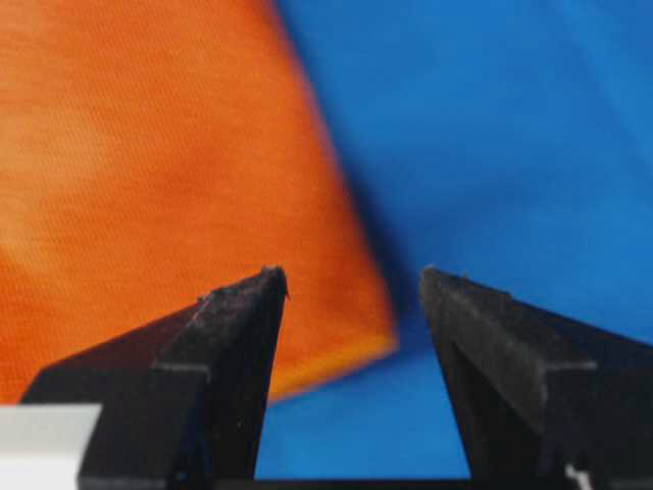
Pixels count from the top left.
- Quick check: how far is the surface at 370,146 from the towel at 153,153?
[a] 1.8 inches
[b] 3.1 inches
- b
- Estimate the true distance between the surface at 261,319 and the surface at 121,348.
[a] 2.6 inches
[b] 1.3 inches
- b
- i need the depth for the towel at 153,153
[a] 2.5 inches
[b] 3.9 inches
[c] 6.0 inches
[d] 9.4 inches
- d
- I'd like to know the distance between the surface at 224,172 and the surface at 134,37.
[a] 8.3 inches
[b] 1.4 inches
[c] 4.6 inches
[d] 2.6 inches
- d
